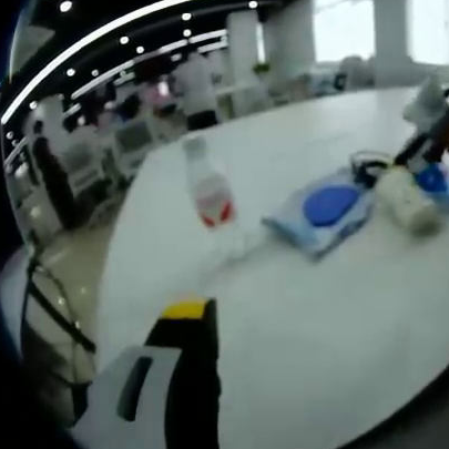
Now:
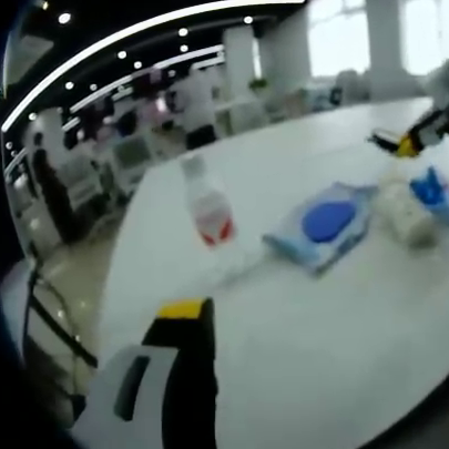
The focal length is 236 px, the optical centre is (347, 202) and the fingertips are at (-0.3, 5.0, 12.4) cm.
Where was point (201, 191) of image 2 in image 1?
[202, 173]
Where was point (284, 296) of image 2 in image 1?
[284, 280]
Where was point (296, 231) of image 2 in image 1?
[297, 214]
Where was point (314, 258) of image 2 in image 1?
[314, 242]
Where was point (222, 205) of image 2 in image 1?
[223, 187]
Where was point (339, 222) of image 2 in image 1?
[341, 207]
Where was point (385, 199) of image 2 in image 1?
[385, 185]
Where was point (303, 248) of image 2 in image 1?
[303, 232]
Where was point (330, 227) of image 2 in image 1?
[332, 212]
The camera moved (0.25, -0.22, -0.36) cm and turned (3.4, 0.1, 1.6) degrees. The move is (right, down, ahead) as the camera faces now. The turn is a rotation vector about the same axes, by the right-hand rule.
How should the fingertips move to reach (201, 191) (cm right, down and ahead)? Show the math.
Same point in image 1: (202, 173)
Lens distortion: too large to triangulate
Estimated depth ≈ 23.6 cm
Right of the camera ≈ -17.1 cm
Down from the camera ≈ -1.4 cm
From the fingertips = (right, down, depth) - fingertips = (-17.1, -1.4, 23.6) - (-0.3, 5.0, 12.4) = (-16.8, -6.4, 11.2) cm
If I closed now, would that point be between the fingertips? no
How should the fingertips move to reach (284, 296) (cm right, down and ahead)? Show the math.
Same point in image 1: (284, 280)
Lens distortion: too large to triangulate
Estimated depth ≈ 27.0 cm
Right of the camera ≈ -7.9 cm
Down from the camera ≈ 11.7 cm
From the fingertips = (right, down, depth) - fingertips = (-7.9, 11.7, 27.0) - (-0.3, 5.0, 12.4) = (-7.6, 6.7, 14.6) cm
If I closed now, would that point be between the fingertips? no
